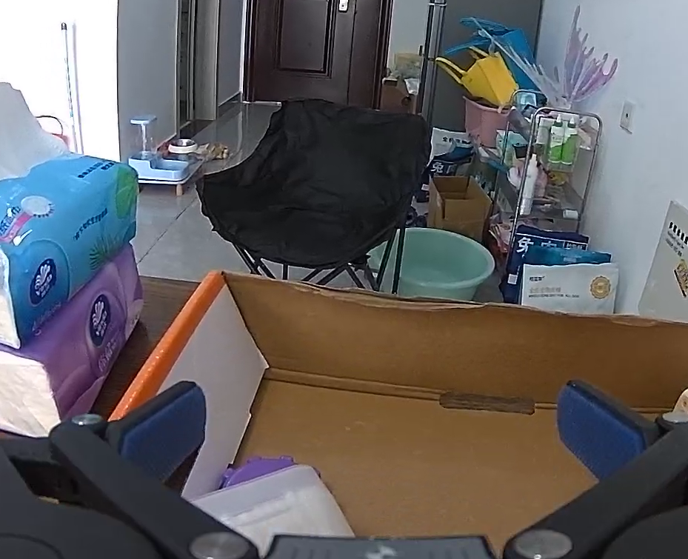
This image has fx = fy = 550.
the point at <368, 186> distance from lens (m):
1.44
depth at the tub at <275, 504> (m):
0.18
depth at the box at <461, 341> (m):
0.30
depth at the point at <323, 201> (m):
1.47
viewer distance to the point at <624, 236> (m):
1.45
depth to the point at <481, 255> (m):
1.78
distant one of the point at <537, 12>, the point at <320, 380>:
point at <537, 12>
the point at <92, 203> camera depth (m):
0.28
